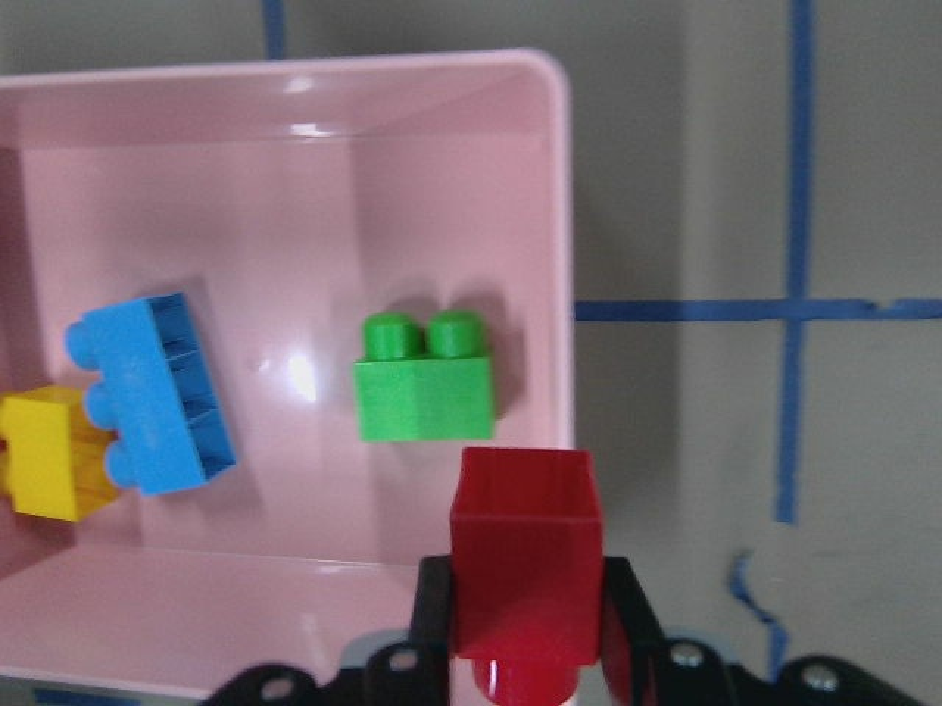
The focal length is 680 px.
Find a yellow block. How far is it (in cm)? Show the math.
Location: (56, 478)
Edge pixels: (58, 387), (58, 518)
Size in pixels = 518 - 387 = 131 px
Physical size ≈ 6.3 cm
Distance = focal length · physical size / size in pixels = 680 · 6.3 / 131 = 32.7 cm
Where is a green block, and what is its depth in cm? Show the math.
Location: (423, 386)
Edge pixels: (355, 377), (490, 374)
Size in pixels = √((490 - 355)² + (377 - 374)²) = 135 px
Physical size ≈ 6.0 cm
Distance = focal length · physical size / size in pixels = 680 · 6.0 / 135 = 30.2 cm
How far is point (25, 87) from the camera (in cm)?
23.8
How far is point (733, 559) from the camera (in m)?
0.307
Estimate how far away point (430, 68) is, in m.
0.223
